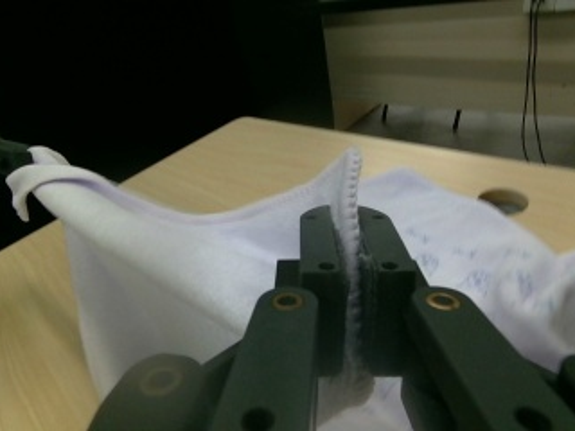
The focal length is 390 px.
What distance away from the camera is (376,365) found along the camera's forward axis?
79 millimetres

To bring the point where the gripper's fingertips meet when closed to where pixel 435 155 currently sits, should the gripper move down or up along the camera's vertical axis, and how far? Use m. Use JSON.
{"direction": "up", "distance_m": 0.086}

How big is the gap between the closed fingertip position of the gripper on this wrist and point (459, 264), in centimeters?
22.0

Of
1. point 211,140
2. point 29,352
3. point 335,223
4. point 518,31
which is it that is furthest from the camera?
point 518,31

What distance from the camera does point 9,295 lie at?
487 mm

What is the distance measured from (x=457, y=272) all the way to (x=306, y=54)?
123.1 cm

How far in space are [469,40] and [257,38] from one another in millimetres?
751

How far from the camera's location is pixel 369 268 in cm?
8.1

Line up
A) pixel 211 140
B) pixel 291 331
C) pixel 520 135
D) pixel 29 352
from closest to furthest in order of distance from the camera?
1. pixel 291 331
2. pixel 29 352
3. pixel 211 140
4. pixel 520 135

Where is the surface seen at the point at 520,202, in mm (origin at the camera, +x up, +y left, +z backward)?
(14, -242, -393)

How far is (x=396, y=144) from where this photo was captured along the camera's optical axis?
1.819 ft

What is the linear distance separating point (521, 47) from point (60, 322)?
1.477 metres

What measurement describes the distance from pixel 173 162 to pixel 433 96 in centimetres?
123.8

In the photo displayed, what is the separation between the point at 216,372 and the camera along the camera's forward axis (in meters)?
0.059

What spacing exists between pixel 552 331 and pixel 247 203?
0.376 meters

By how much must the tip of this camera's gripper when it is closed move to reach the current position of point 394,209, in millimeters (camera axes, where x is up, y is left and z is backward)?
(13, -89, -262)

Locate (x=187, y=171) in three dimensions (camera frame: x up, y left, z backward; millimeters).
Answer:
(73, 164, -653)

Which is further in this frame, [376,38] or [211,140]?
[376,38]

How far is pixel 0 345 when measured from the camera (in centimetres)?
41.6

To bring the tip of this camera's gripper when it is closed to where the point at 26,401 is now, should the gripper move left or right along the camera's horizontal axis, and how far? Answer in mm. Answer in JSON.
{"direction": "left", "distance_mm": 241}

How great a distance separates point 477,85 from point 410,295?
159.3 cm

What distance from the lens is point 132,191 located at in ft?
2.126

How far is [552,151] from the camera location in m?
1.501

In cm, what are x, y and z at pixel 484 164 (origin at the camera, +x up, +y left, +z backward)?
(6.2, -24.0, -46.3)

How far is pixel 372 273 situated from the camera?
79mm

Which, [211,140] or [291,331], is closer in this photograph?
[291,331]

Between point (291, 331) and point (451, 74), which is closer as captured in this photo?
point (291, 331)
